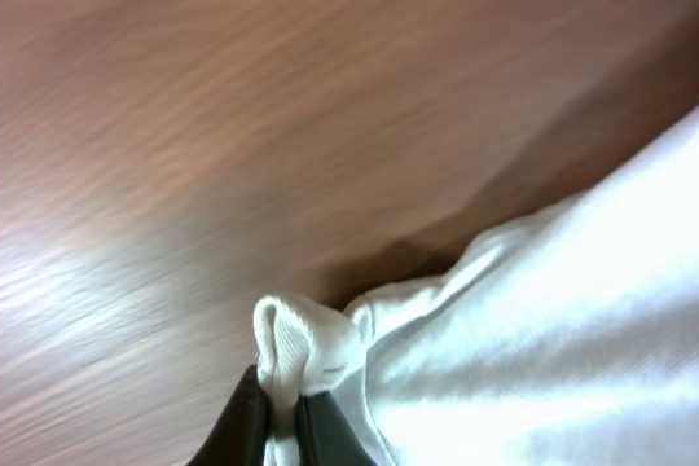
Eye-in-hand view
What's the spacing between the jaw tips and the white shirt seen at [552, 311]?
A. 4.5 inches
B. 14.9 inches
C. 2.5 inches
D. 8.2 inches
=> C. 2.5 inches
